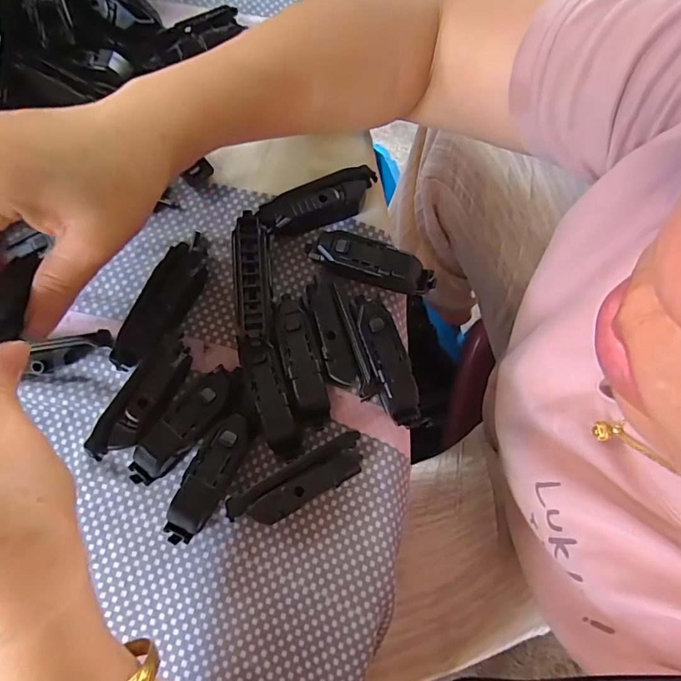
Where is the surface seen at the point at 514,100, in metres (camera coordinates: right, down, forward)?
(0.100, -0.138, 0.255)

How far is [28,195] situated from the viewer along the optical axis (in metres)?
0.178

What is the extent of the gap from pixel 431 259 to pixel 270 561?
451 millimetres

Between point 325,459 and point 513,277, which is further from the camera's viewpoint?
point 513,277

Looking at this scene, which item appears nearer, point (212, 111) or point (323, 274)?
point (212, 111)

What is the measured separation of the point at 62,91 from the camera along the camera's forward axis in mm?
268

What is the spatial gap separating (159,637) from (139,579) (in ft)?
0.102

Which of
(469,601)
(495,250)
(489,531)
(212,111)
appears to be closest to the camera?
(212,111)

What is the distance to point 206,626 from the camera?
0.235 meters

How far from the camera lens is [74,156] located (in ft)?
0.600

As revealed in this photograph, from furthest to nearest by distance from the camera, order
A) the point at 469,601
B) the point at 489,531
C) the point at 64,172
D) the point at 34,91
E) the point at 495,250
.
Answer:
the point at 495,250
the point at 489,531
the point at 469,601
the point at 34,91
the point at 64,172

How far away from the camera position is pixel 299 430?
0.812 ft

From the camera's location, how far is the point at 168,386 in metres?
0.244

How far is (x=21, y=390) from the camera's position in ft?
0.836

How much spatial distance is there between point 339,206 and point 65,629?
238 millimetres

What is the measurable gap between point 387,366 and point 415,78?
0.605 feet

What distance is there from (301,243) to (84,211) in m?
0.127

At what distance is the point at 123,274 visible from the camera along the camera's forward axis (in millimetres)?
276

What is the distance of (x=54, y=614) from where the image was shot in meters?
0.152

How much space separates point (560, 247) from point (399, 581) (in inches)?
9.53

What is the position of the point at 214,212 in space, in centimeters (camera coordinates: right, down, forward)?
(-8.2, -8.3, 29.0)

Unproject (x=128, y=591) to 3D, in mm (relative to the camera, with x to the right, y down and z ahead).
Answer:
(-114, 135, 239)

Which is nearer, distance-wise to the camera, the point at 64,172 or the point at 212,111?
the point at 64,172
